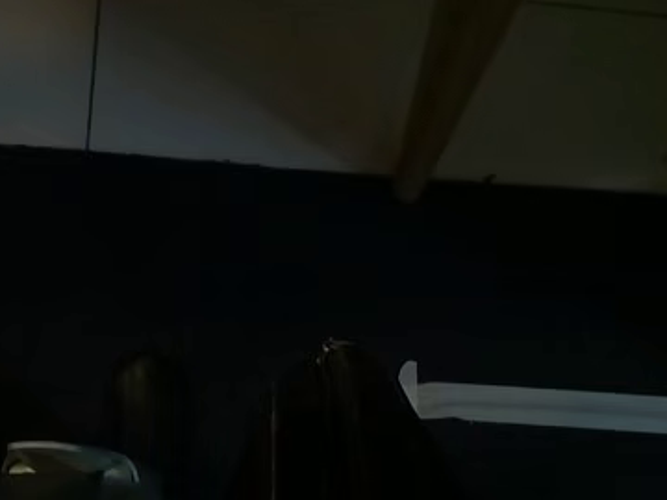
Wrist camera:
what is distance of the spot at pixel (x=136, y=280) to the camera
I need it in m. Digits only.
0.652
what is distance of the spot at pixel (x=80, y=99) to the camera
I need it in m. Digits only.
0.662
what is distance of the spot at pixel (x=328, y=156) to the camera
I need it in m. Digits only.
0.692
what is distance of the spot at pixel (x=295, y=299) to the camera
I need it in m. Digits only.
0.674
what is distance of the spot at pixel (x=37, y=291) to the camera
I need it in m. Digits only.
0.636
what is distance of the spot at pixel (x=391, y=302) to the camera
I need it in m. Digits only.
0.687
